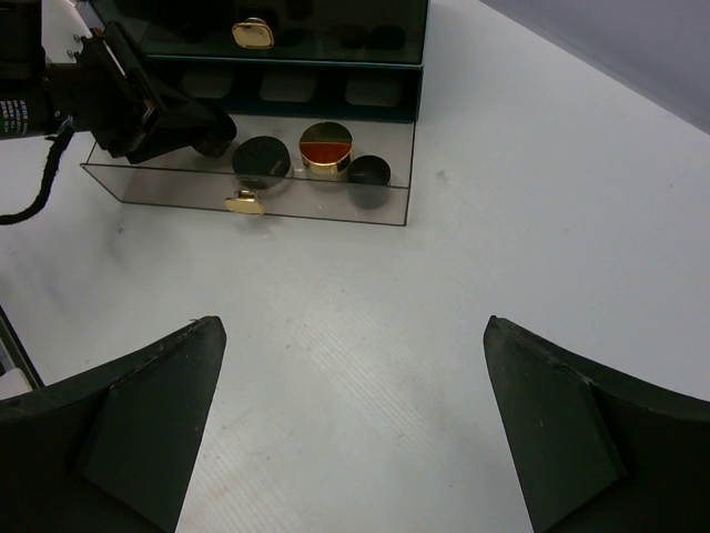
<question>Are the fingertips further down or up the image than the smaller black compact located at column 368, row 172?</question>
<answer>down</answer>
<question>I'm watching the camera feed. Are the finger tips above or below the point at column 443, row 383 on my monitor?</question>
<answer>above</answer>
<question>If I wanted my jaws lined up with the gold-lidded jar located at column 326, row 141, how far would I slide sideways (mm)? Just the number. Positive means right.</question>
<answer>-27</answer>
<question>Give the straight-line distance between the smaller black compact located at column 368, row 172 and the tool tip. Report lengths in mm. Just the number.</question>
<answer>316</answer>
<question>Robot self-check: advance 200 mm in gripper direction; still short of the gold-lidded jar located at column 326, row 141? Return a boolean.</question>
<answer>true</answer>
